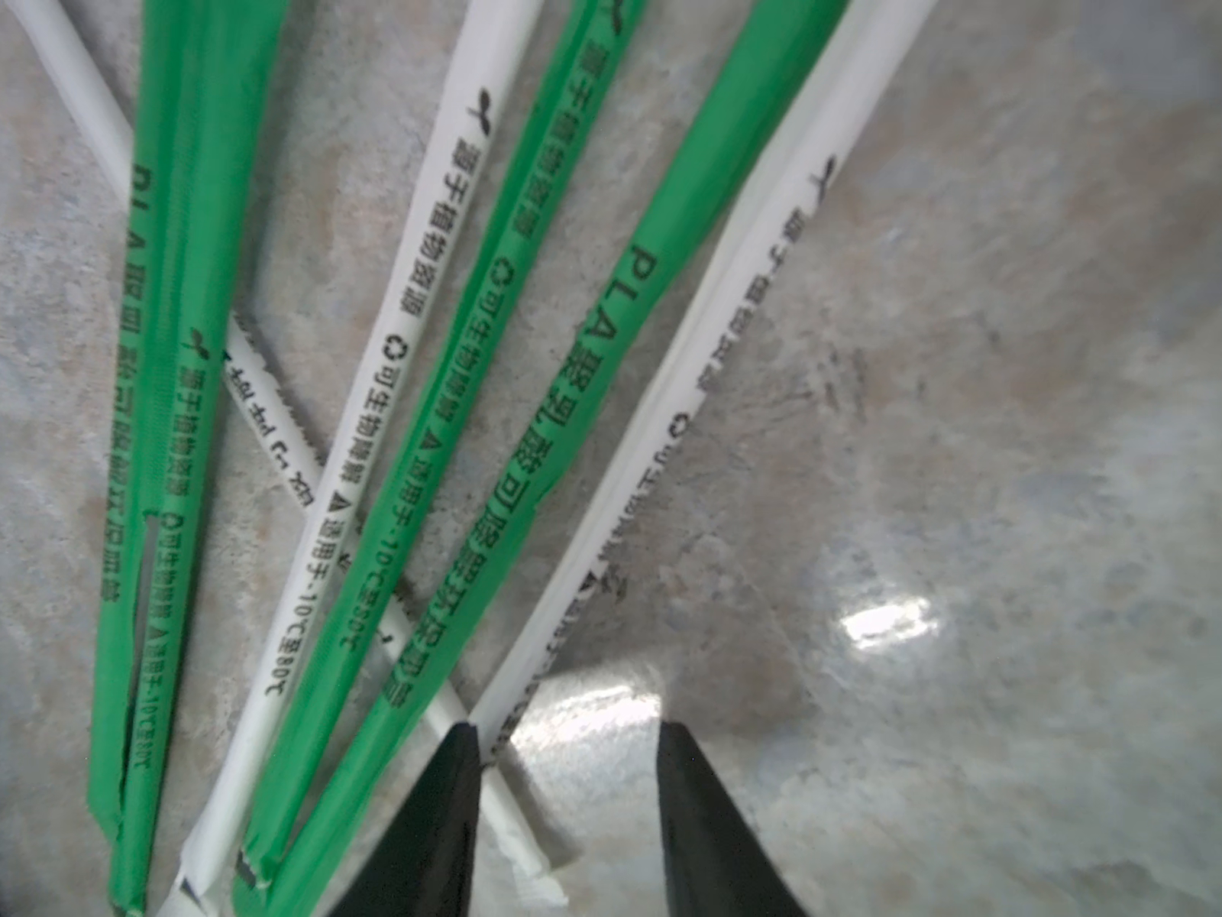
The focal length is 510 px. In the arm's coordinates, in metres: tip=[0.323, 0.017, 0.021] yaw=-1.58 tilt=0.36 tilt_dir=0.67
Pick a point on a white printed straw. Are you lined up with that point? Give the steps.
White printed straw: pixel (801, 160)
Going straight down, the gripper lands at: (593, 716)
Offset right in the image ≈ 0.030 m
Offset up in the image ≈ 0.091 m
Image right, in the arm's axes = (cos(yaw), sin(yaw)) = (cos(-1.58), sin(-1.58)) = (-0.009, -1.000)
Image up, in the arm's axes = (-sin(yaw), cos(yaw)) = (1.000, -0.009)
Move = offset right · image right + offset up · image up = 0.030 · (-0.009, -1.000) + 0.091 · (1.000, -0.009) = (0.091, -0.031) m
Target = tip + move = (0.323, 0.017) + (0.091, -0.031) = (0.414, -0.014) m
Length of the move = √(0.091² + (-0.031)²) = 0.096 m
Lined up (within 0.02 m)? 0.096 ≥ 0.02, so no
